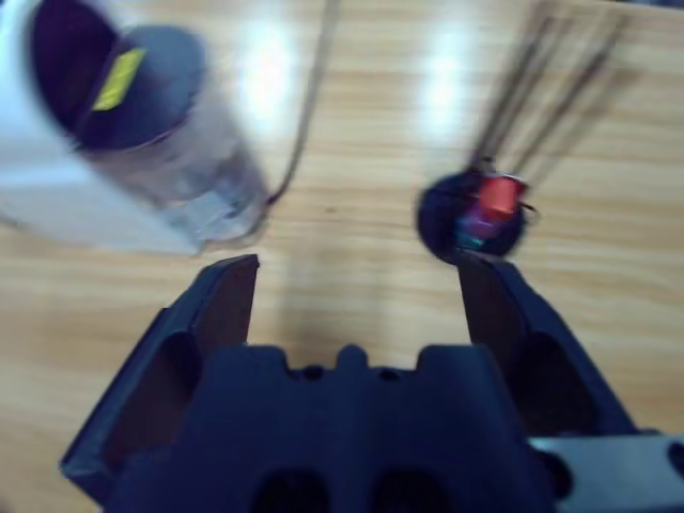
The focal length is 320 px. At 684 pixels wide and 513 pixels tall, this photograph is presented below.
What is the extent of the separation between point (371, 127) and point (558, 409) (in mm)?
367

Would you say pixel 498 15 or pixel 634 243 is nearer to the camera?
pixel 634 243

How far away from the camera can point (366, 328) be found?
1.009ft

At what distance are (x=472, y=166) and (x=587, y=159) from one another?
4.88 inches

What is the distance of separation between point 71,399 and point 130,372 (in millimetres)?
346

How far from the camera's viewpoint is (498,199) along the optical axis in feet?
0.755

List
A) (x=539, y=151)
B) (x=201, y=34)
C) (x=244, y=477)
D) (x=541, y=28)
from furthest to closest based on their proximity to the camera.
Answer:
(x=201, y=34) → (x=541, y=28) → (x=539, y=151) → (x=244, y=477)

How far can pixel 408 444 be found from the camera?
0.146 feet

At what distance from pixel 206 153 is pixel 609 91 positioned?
17.79 inches

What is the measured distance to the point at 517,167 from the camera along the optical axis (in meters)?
0.347

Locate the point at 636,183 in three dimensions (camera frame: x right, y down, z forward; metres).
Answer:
(0.305, -0.095, 0.333)

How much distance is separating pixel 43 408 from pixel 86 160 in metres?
0.269

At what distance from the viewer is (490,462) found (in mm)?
42

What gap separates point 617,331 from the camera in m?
0.291

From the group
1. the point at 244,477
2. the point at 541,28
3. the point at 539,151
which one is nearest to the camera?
the point at 244,477

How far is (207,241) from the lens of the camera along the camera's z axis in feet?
1.059

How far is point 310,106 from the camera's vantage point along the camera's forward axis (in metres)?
0.390

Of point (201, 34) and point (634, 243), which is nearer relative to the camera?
point (634, 243)

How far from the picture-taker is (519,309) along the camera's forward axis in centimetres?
8.2

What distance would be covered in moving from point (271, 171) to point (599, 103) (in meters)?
0.389

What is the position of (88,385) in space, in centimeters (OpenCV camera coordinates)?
(-25.7, 11.1, 30.6)

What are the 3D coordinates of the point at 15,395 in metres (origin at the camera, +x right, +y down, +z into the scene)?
(-0.340, 0.125, 0.307)
